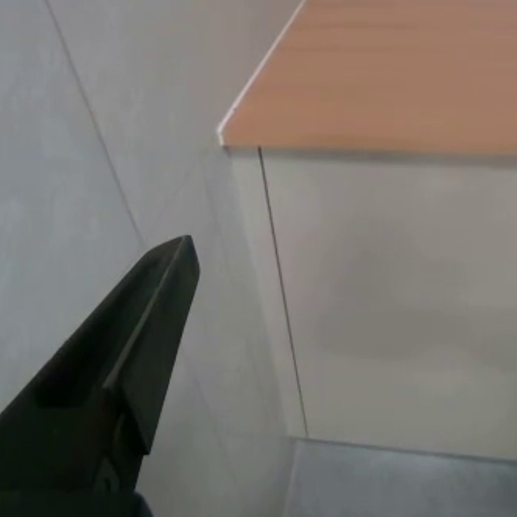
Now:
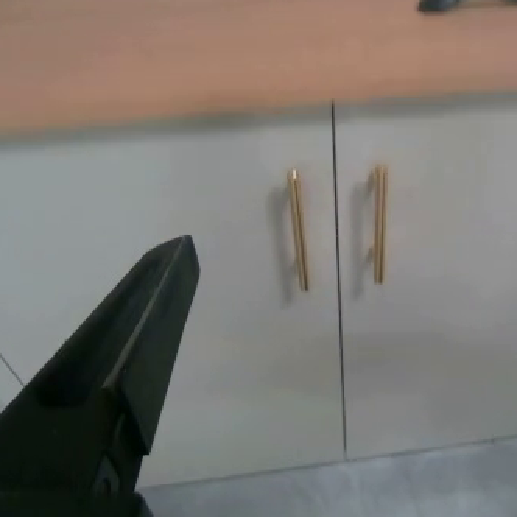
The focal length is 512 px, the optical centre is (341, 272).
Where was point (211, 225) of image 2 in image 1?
[496, 241]
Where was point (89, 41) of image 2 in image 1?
[416, 78]
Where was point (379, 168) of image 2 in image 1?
out of view
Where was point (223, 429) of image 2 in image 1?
[420, 410]
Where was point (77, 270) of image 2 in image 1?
[374, 260]
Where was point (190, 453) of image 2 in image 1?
[383, 426]
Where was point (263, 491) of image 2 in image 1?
[425, 473]
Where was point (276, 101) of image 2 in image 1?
out of view
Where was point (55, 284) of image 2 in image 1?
[352, 269]
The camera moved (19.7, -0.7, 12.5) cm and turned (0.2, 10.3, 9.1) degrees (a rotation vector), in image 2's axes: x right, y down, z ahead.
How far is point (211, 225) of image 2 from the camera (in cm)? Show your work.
Same point in image 1: (496, 241)
Lens distortion: small
Corrected for the turn = (496, 241) rotated by (-0.2, -10.3, -9.1) degrees = (394, 228)
Disparity in x = 394 - 211 = 183 px
Pixels from centre = 394 - 341 = 53 px
Depth = (focal length * move right - pixels from centre * move ahead) / disparity = (512 * 19.7 - 53 * 12.5) / 183 = (10086.4 - 662.5) / 183 = 9423.9 / 183 = 51.5 cm
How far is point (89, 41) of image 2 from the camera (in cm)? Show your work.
Same point in image 1: (416, 78)
Lens distortion: small
Corrected for the turn = (416, 78) rotated by (-0.2, -10.3, -9.1) degrees = (293, 79)
Disparity in x = 293 - 89 = 204 px
Pixels from centre = 293 - 341 = -48 px
Depth = (focal length * move right - pixels from centre * move ahead) / disparity = (512 * 19.7 - (-48) * 12.5) / 204 = (10086.4 - (-600)) / 204 = 10686.4 / 204 = 52.4 cm
